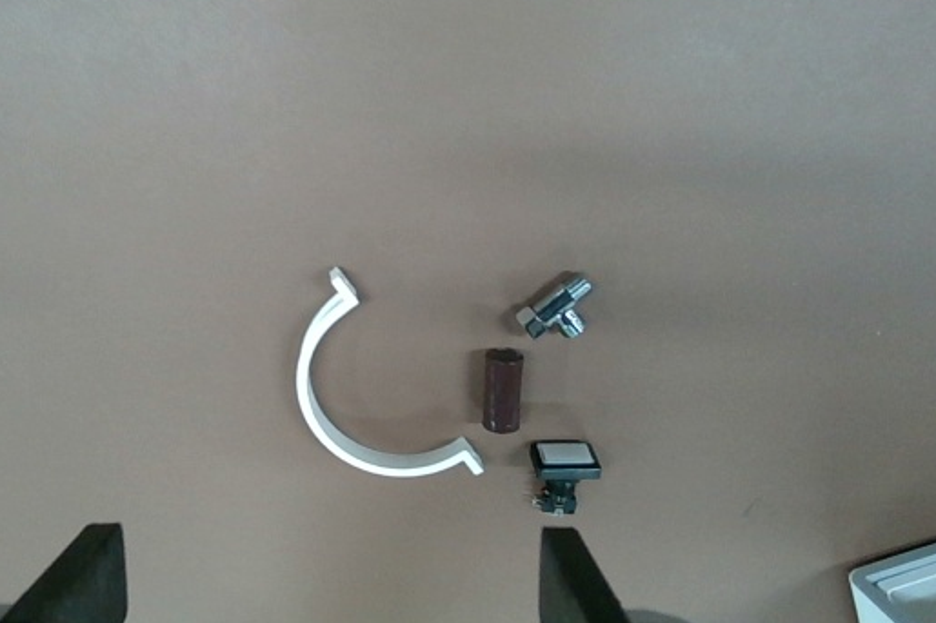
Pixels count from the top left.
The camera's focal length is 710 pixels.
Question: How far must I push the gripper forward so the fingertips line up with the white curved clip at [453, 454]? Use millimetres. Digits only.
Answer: 389

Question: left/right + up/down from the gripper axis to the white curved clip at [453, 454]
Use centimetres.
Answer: 7.1 to the right, 9.5 down

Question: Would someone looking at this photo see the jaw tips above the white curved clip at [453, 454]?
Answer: no

